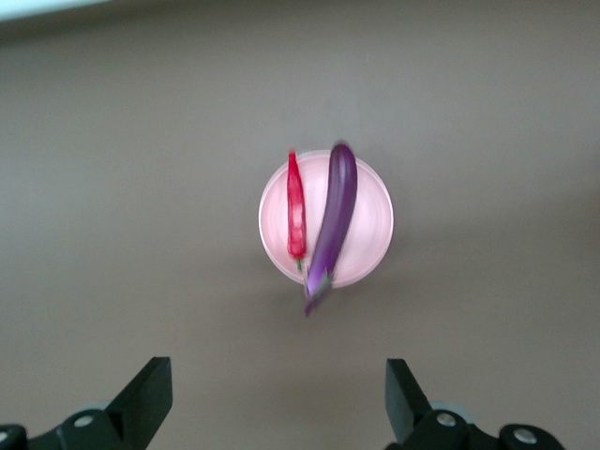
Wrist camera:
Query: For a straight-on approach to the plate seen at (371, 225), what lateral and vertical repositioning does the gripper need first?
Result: 11.2 centimeters right and 3.4 centimeters up, then it's aligned.
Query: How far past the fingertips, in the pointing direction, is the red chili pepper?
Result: Approximately 37.1 centimeters.
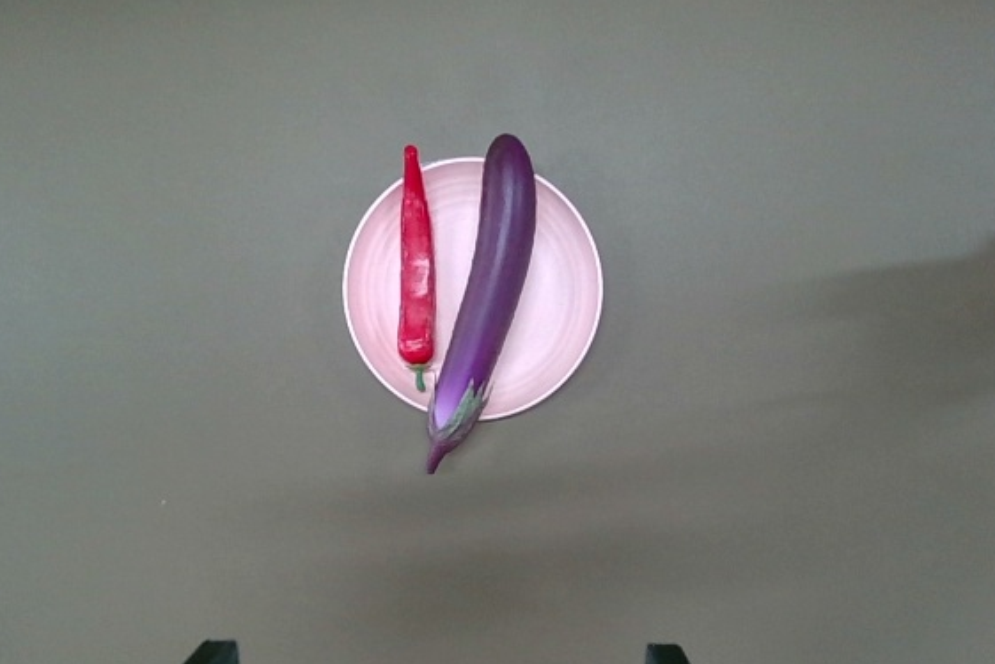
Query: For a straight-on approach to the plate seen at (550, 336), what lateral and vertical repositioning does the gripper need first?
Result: 5.8 centimeters right and 7.7 centimeters up, then it's aligned.
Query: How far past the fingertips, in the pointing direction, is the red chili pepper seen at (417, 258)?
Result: Approximately 36.3 centimeters.
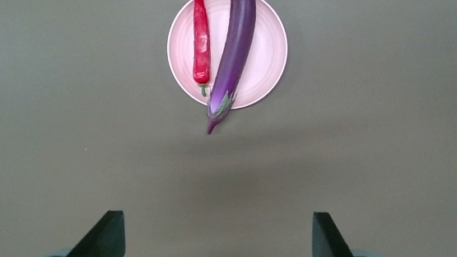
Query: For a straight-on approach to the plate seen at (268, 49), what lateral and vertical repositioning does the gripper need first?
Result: 5.8 centimeters right and 11.0 centimeters up, then it's aligned.
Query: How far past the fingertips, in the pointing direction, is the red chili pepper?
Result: Approximately 36.5 centimeters.
